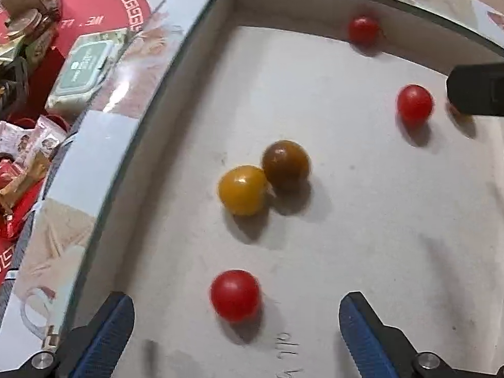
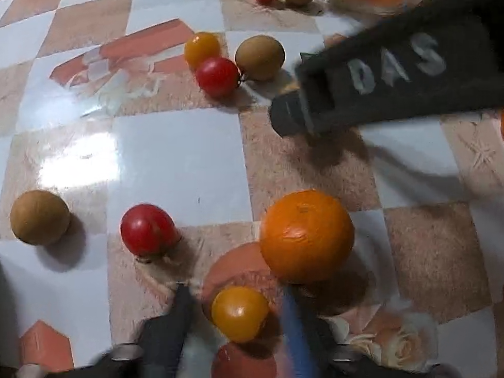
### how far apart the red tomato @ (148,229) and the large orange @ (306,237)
My estimate is 0.059 m.

